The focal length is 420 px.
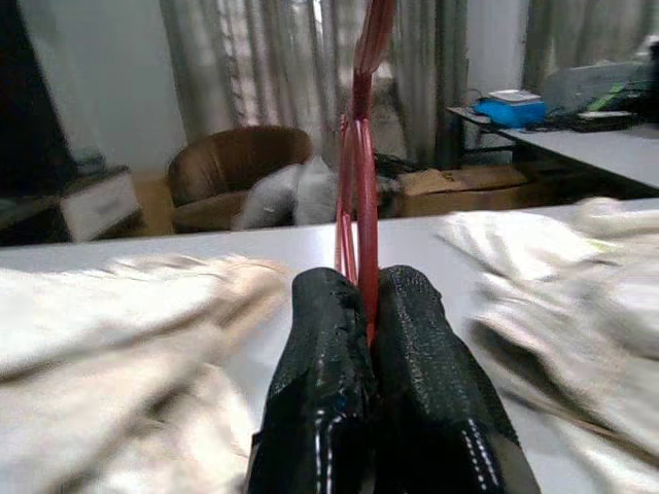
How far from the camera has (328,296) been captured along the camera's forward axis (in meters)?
0.08

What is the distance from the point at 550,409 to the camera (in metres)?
0.30

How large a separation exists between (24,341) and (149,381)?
0.07 meters

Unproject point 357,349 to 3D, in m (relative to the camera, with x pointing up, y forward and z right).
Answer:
(-0.017, 0.067, 0.005)

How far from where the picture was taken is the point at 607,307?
0.30 m

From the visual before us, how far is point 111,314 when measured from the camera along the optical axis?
0.925ft

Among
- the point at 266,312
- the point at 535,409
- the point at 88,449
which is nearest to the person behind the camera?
the point at 88,449

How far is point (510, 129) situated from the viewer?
1.40 m

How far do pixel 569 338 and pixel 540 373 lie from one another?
0.04 meters

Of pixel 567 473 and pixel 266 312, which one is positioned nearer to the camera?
pixel 567 473

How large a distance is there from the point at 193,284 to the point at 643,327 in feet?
1.10

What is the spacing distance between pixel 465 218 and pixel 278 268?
284 mm

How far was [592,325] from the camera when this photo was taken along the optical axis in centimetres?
30.3

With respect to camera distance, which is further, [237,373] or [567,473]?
[237,373]

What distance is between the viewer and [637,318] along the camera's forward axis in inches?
11.42

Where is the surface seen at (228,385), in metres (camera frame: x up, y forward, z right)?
(-0.123, 0.365, -0.088)

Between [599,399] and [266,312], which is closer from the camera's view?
[599,399]

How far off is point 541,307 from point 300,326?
296mm

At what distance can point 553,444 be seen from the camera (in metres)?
0.28

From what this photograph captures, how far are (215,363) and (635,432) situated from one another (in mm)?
315

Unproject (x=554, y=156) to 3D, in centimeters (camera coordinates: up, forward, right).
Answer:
(22.0, 105.1, 57.0)

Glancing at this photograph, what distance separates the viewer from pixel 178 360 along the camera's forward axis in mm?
307

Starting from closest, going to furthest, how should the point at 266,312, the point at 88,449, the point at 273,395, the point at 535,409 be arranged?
1. the point at 273,395
2. the point at 88,449
3. the point at 535,409
4. the point at 266,312
